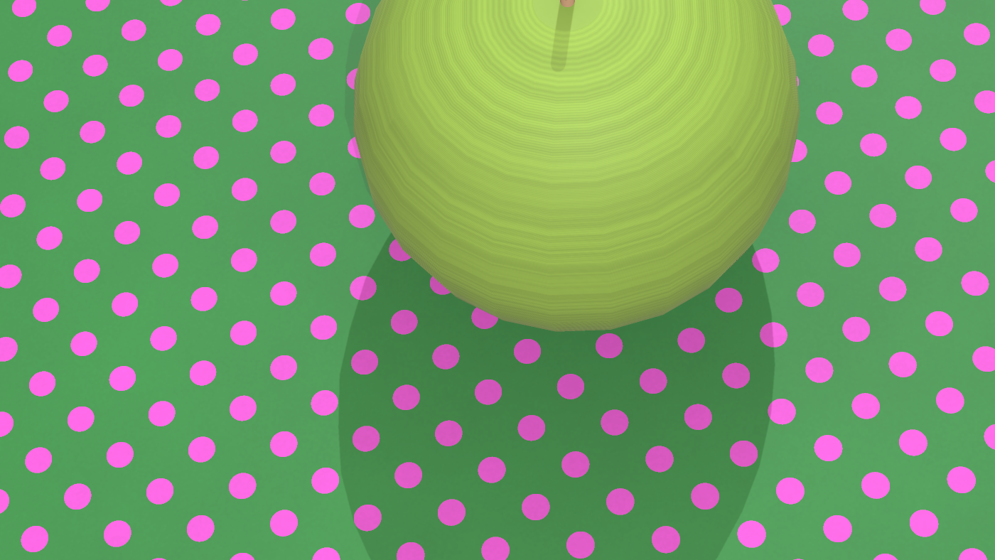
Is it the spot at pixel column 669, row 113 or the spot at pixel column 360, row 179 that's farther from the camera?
spot at pixel column 360, row 179
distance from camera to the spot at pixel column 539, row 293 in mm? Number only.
370
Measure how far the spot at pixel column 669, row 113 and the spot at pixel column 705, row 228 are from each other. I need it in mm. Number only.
23
